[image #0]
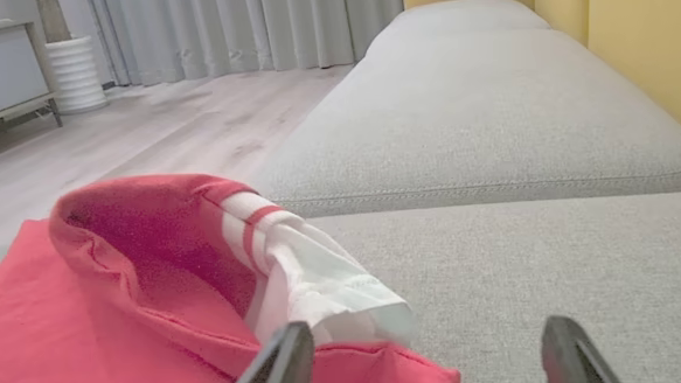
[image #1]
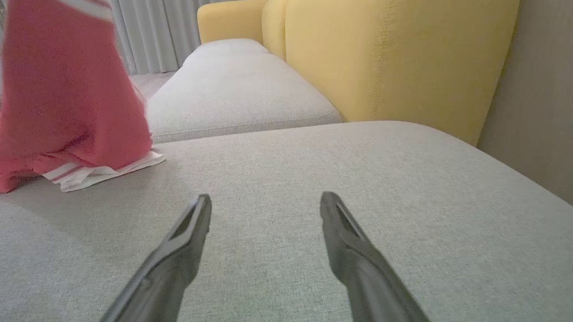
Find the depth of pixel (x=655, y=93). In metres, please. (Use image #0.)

approximately 0.88 m

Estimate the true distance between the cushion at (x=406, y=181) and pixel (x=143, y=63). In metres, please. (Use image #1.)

approximately 3.79 m

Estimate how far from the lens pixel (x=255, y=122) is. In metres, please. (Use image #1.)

approximately 0.63 m

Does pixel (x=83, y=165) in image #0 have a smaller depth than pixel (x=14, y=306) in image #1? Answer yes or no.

no

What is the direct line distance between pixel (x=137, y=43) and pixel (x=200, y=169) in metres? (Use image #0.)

approximately 2.27 m

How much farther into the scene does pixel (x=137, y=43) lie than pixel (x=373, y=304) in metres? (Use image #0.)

approximately 3.77 m

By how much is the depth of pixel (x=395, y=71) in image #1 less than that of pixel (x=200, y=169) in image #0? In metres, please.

1.45 m

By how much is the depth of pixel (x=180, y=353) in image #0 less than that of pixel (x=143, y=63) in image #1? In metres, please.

3.15 m

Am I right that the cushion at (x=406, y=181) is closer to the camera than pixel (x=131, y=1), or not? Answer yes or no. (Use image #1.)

yes

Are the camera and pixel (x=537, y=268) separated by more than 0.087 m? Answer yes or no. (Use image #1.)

yes

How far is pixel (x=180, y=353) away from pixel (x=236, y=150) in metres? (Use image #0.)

approximately 2.05 m

